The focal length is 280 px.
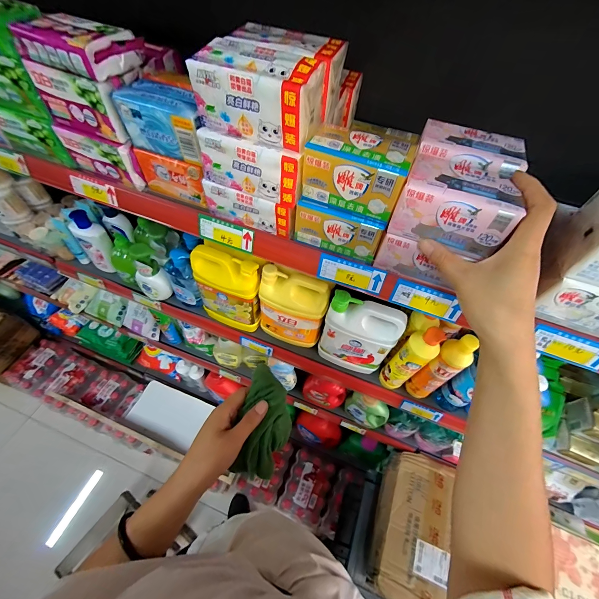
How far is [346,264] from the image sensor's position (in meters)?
0.373

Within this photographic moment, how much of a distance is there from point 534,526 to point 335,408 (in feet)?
2.363

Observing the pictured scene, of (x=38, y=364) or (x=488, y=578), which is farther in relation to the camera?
(x=38, y=364)

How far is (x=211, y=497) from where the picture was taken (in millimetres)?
1186

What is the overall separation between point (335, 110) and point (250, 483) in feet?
4.013

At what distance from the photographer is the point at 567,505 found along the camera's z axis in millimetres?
852

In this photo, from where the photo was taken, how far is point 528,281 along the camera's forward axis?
9.72 inches

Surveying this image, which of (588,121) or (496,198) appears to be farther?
(588,121)

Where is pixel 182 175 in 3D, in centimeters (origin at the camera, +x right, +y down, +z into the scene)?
(-15.6, -16.4, 37.5)

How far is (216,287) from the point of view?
599 millimetres

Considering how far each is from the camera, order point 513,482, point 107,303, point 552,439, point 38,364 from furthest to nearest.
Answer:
1. point 38,364
2. point 107,303
3. point 552,439
4. point 513,482

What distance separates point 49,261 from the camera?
0.794 meters

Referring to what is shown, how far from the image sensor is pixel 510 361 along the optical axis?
0.810 feet

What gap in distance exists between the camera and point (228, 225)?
403mm

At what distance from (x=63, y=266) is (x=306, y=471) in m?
1.080

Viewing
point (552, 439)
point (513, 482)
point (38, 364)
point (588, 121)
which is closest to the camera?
point (513, 482)

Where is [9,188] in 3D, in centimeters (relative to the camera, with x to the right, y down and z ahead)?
(-72.2, -27.5, 70.4)

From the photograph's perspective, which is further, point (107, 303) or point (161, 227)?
point (107, 303)

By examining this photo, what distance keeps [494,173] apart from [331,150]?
170 mm

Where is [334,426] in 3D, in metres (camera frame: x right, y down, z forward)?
(0.127, 0.461, 1.029)

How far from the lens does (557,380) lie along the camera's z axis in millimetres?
614

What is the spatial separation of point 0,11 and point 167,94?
202 mm

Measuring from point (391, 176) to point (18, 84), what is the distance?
0.472 metres
